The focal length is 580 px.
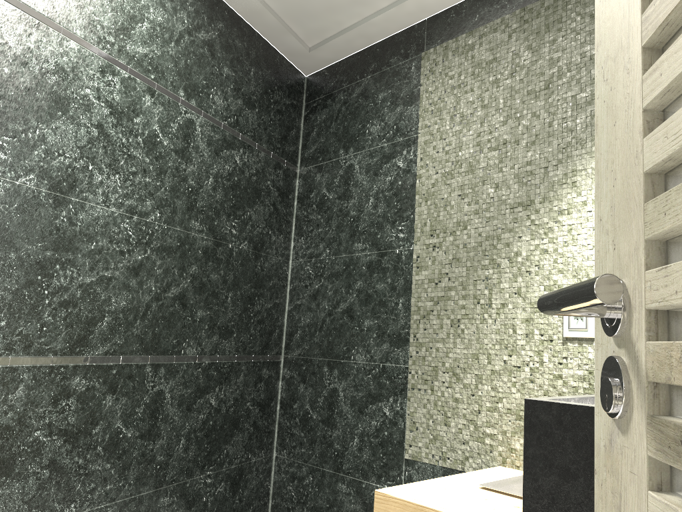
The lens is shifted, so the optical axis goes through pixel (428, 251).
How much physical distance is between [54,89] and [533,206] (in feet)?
5.79

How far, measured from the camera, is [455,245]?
2.57m

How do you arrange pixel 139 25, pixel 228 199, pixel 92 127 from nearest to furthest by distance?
pixel 92 127
pixel 139 25
pixel 228 199

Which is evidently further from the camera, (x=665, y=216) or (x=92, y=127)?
(x=92, y=127)

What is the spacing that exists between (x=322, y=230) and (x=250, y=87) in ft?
2.78

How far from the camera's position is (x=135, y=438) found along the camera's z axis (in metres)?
2.32

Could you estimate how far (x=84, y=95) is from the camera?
6.88 feet

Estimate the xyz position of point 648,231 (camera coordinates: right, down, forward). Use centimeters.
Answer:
(21, -2, 55)

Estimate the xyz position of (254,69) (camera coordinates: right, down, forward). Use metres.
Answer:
(-0.93, -0.97, 3.12)

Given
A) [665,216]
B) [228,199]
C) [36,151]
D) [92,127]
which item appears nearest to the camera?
[665,216]

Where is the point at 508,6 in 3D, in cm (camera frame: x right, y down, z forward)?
(35, -108, 256)

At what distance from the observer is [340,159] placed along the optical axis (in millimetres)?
3265

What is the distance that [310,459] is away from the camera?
10.0 ft

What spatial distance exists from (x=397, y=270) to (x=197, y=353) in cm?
100

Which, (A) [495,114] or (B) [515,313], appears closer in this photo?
(B) [515,313]

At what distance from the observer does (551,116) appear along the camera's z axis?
2.32 metres

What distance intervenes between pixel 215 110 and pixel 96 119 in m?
0.71

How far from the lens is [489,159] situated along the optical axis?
8.23ft

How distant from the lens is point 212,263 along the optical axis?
109 inches

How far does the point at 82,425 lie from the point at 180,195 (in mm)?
1005

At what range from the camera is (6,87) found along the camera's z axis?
5.99 ft

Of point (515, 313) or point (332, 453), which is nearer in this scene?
point (515, 313)

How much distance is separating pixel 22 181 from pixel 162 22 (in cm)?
97
